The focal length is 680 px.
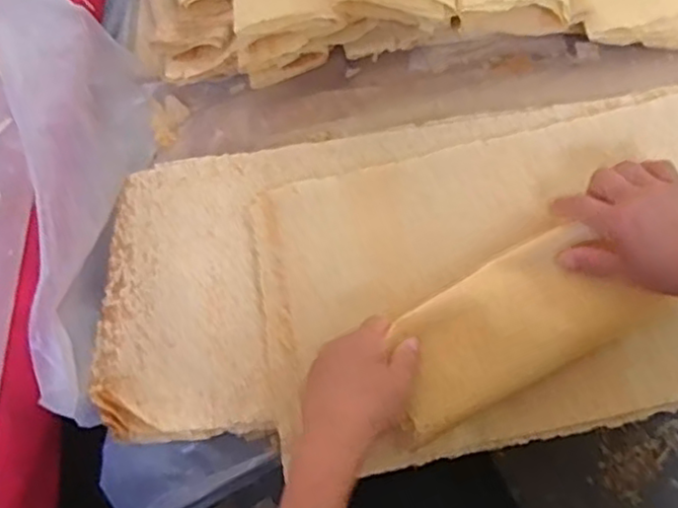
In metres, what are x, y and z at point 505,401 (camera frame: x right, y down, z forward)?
(0.139, 0.122, 0.565)

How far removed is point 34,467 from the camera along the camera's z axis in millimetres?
572

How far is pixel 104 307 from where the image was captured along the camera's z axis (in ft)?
2.088

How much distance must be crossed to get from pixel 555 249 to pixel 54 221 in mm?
415

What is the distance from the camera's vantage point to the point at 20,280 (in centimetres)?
58.9

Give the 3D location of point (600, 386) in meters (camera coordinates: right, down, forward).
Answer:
(0.215, 0.108, 0.556)

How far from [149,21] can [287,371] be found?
484 millimetres

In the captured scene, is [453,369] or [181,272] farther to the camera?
[181,272]

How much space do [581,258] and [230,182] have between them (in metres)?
0.333

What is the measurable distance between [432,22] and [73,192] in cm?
36.5

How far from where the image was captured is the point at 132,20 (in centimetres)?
83.0

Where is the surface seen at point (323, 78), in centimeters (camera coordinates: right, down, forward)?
(-1.7, -19.5, 74.0)

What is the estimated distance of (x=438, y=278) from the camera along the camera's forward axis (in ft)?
1.967

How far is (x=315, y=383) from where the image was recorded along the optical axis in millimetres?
503

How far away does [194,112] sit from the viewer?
30.85 inches

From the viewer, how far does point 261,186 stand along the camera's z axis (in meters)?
0.656

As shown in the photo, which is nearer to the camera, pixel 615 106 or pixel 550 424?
pixel 550 424

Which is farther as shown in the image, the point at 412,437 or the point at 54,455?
the point at 54,455

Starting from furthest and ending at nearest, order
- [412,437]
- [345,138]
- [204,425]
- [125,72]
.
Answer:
[125,72], [345,138], [204,425], [412,437]

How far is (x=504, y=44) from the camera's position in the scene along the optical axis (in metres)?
0.715

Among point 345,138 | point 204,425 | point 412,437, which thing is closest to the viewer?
point 412,437

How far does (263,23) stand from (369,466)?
419 mm

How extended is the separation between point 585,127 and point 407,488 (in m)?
0.358
